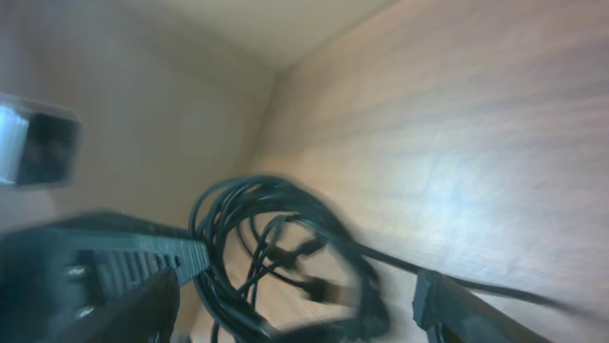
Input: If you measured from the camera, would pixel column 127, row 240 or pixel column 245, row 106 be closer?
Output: pixel column 127, row 240
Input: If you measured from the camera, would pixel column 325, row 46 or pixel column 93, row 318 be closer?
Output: pixel column 93, row 318
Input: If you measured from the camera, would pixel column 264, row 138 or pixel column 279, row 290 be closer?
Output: pixel column 279, row 290
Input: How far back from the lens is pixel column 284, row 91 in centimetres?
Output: 82.5
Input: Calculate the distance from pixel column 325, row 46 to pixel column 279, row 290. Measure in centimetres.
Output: 52.5
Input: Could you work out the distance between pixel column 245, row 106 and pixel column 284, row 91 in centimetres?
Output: 13.4
